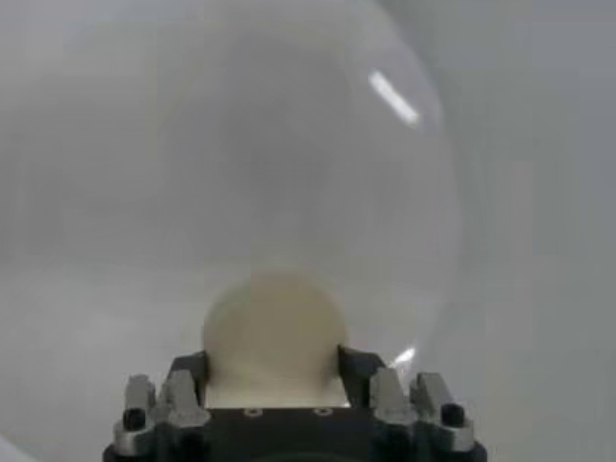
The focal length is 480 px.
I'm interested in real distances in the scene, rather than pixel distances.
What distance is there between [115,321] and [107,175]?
0.082m

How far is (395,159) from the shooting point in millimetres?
318

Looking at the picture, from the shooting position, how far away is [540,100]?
37.5cm

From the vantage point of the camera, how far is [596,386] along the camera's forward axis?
0.413 m

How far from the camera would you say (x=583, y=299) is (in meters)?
0.400

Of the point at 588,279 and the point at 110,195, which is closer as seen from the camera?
the point at 110,195

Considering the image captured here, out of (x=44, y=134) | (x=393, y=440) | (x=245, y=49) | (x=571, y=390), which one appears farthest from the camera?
(x=571, y=390)

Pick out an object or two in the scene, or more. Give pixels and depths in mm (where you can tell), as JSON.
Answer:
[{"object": "bun", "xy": [273, 333]}, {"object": "plate", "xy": [77, 251], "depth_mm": 250}]

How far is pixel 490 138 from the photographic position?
35.9 centimetres

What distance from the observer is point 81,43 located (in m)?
0.245

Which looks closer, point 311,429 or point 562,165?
point 311,429

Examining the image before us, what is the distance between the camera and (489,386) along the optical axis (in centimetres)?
36.8

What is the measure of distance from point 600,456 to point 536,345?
5.10 inches

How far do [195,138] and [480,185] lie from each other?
20.4cm

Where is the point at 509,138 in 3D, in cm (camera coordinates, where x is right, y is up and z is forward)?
(14.3, 6.6, 36.5)

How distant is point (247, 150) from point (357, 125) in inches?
2.85

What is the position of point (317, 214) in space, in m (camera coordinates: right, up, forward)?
(0.005, 0.010, 0.303)

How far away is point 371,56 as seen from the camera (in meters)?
0.301
